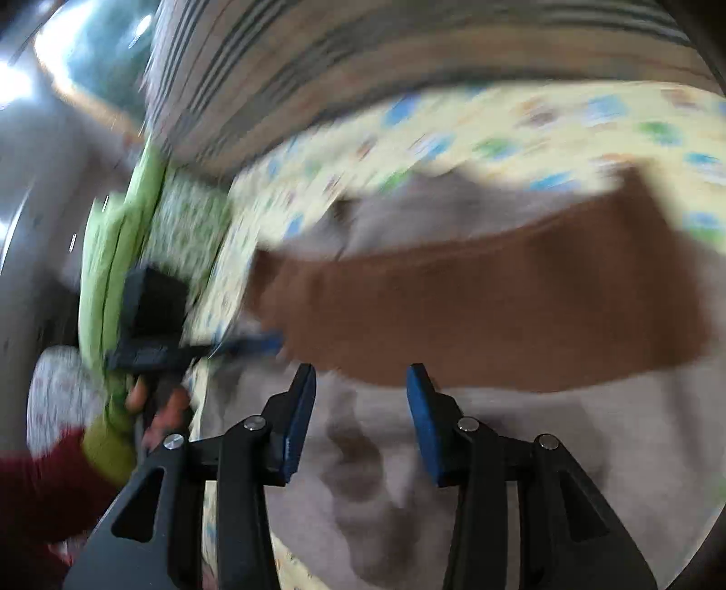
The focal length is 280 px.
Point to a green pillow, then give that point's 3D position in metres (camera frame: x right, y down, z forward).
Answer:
(136, 213), at (-0.551, -0.213, 0.500)

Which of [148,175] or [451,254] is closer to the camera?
[451,254]

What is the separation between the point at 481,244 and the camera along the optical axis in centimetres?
13.7

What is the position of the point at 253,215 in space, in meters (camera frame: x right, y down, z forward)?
(-0.180, -0.143, 0.436)

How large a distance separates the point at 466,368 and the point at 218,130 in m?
0.481

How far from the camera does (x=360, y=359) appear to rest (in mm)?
177

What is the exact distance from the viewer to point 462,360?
134 mm

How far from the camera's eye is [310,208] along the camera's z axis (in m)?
0.296

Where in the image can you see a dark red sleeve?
[41,490]

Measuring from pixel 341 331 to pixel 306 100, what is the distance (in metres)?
0.265

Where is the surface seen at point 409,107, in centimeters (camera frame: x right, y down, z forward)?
(4.4, -17.3, 20.6)

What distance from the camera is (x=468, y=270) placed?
140 millimetres

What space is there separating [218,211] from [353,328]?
54.8 centimetres

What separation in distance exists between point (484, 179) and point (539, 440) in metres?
0.153

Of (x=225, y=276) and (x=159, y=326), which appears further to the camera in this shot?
(x=225, y=276)

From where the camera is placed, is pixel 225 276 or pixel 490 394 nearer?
pixel 490 394

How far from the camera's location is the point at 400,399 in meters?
0.147

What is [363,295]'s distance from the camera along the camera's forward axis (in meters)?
0.187

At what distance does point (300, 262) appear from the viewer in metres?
0.261
